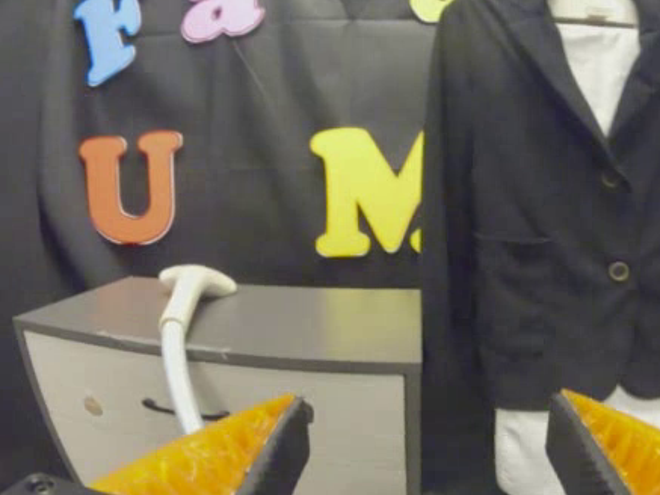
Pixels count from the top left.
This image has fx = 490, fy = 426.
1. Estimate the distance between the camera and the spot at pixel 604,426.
116 millimetres
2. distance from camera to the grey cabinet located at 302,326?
595 millimetres
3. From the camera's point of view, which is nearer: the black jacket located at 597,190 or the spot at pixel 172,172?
The black jacket located at 597,190
